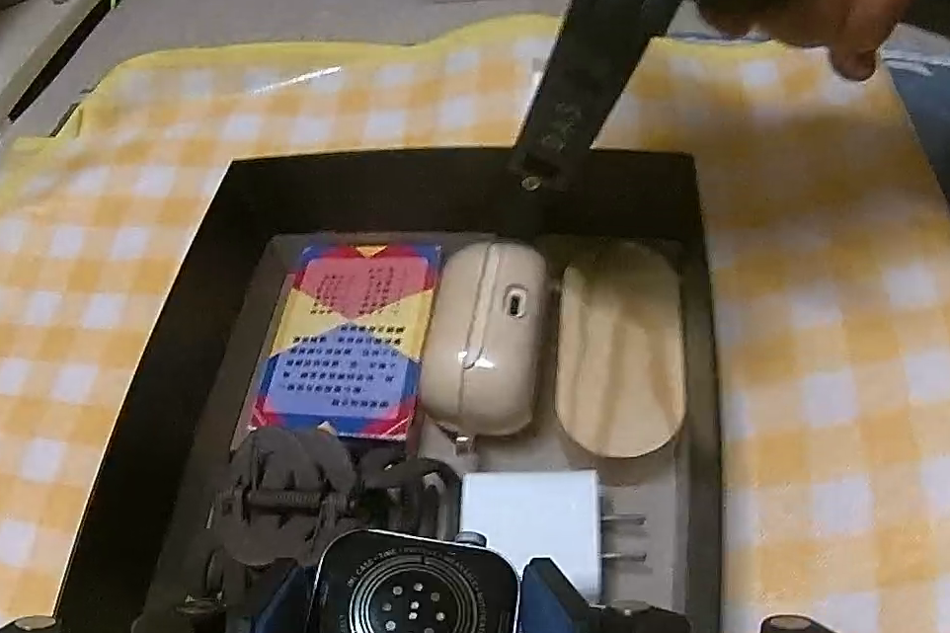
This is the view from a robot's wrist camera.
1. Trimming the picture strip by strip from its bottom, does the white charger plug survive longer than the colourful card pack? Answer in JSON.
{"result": "no"}
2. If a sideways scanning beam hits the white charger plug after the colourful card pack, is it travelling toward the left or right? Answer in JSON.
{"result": "right"}
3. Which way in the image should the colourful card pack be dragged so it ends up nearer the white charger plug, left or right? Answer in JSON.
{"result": "right"}
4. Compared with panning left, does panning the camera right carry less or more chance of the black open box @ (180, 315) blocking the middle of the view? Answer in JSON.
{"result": "less"}
